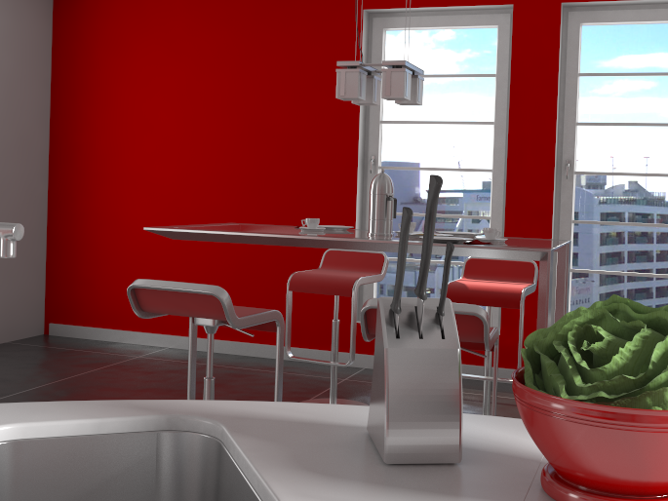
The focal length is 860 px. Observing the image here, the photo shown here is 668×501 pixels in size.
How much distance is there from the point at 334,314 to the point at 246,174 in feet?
5.82

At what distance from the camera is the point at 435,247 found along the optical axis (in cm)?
326

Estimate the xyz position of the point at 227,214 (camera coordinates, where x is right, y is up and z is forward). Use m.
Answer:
(-0.75, 0.25, 6.15)

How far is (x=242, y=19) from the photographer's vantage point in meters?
6.03

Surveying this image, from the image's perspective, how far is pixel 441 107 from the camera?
5693 mm

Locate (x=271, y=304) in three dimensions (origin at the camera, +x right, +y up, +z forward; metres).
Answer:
(-0.43, -0.38, 6.07)

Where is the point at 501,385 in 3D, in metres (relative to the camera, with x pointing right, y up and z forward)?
(1.05, -0.85, 5.43)

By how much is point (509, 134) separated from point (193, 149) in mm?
2266

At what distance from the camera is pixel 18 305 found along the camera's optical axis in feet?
21.2

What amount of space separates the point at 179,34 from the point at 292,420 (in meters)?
5.46

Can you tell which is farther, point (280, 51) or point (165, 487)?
point (280, 51)

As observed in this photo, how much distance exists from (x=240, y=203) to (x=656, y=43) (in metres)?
2.95

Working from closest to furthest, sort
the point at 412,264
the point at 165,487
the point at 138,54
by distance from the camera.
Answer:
the point at 165,487
the point at 412,264
the point at 138,54

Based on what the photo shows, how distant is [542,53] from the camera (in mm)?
5318

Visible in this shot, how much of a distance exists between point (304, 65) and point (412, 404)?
5116 millimetres

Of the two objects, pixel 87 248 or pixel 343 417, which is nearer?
pixel 343 417

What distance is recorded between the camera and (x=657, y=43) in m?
5.19

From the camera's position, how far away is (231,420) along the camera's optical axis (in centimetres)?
115

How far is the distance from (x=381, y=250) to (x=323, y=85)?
270 cm

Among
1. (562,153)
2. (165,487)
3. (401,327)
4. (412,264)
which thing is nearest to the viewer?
(401,327)

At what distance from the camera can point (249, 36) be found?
19.7ft

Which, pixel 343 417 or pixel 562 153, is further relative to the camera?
pixel 562 153

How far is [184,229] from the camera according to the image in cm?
363
